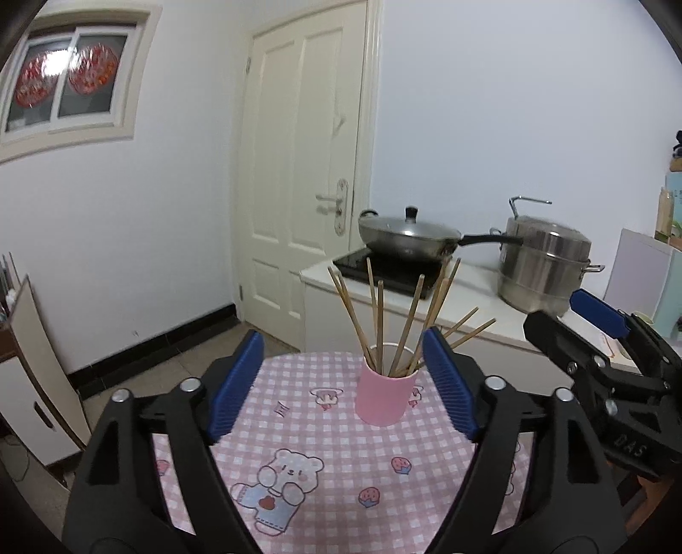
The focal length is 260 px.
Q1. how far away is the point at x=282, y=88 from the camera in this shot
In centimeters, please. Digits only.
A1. 118.4

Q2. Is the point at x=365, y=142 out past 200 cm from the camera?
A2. no

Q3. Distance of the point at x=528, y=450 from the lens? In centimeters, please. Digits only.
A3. 25.0

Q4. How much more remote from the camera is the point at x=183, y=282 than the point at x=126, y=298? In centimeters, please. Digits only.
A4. 33.9

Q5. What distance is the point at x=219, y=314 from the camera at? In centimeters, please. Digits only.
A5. 170.8

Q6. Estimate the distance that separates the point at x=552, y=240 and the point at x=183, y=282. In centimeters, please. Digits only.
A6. 178.8

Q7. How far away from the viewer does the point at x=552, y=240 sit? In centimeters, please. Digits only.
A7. 48.2

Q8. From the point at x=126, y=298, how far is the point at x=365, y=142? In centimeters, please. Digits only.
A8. 149.4

